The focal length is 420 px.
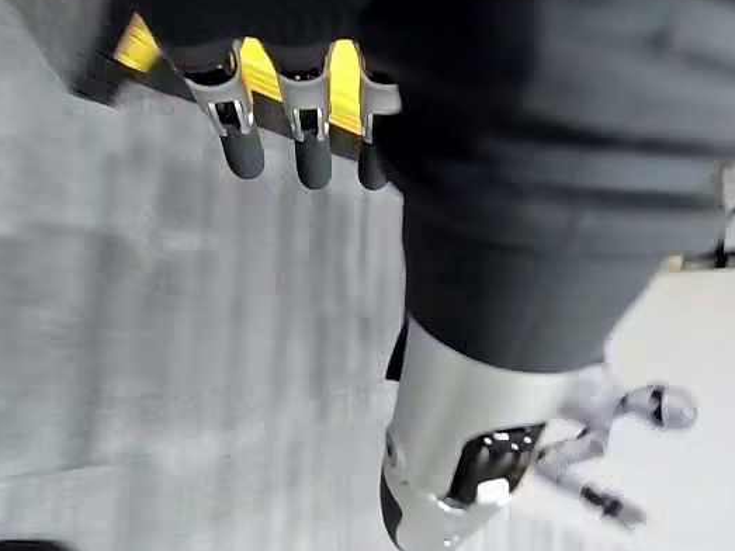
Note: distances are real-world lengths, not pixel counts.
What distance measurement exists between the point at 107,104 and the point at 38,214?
165mm

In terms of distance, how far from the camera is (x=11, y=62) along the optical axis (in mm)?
491

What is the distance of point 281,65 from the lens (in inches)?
4.55

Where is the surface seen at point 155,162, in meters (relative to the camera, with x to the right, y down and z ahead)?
(-0.290, -0.155, 0.584)

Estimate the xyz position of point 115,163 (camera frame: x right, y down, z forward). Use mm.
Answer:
(-325, -145, 552)

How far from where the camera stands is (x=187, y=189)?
612 mm

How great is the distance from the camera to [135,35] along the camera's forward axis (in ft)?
1.777

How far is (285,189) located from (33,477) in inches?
20.33

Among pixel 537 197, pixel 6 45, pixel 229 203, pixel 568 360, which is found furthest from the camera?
pixel 229 203

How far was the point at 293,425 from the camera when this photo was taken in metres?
0.709

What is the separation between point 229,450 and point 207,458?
35 mm

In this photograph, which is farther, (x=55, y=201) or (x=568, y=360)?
(x=55, y=201)

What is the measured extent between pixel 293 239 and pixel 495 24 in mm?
691

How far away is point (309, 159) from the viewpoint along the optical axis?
0.172 m

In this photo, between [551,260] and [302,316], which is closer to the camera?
[551,260]

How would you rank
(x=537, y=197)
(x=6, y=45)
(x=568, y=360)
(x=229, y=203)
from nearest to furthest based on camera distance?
(x=537, y=197) → (x=568, y=360) → (x=6, y=45) → (x=229, y=203)

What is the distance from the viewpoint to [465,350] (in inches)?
3.26

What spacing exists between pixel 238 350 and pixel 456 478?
0.596 meters

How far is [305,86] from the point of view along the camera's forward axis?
13.1cm

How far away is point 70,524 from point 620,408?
81.8 cm

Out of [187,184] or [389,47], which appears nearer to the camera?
[389,47]

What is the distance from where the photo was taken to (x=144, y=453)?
21.61 inches

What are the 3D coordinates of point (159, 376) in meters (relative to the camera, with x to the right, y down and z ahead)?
(-0.281, 0.135, 0.569)
